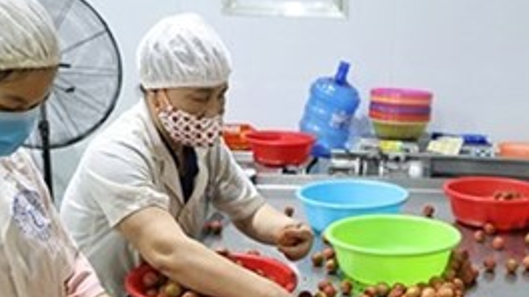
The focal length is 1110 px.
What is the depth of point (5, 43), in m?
1.656
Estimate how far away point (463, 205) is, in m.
2.959
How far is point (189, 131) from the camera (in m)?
2.257
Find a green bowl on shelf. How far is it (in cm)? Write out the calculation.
Position in the image: (391, 247)
Opposite edges: (331, 245), (453, 247)
Span in pixels = √((453 − 331)² + (247 − 245)²) = 122 px
Real span ≈ 27.5 cm
Distance from the camera = focal length × real span / span in pixels = 1110 × 27.5 / 122 = 250.2 cm
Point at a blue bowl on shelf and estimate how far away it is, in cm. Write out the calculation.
Position in the image: (349, 199)
Opposite edges: (301, 203), (407, 195)
Span in pixels = √((407 − 301)² + (203 − 195)²) = 106 px
Real span ≈ 28.3 cm
Distance from the camera = focal length × real span / span in pixels = 1110 × 28.3 / 106 = 296.3 cm
